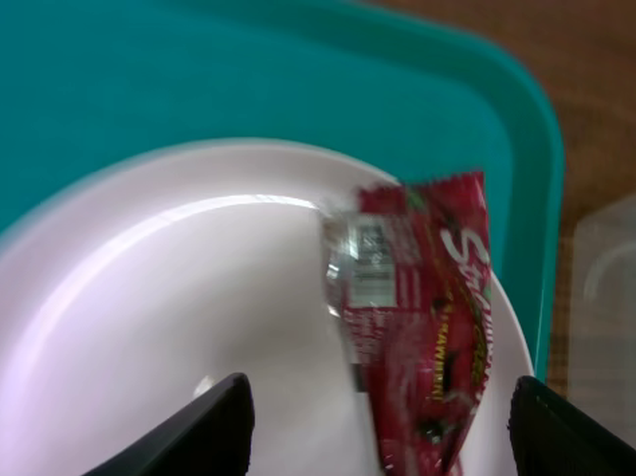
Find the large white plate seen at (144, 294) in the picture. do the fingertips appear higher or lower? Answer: lower
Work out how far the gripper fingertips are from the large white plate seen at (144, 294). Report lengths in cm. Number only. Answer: 9.9
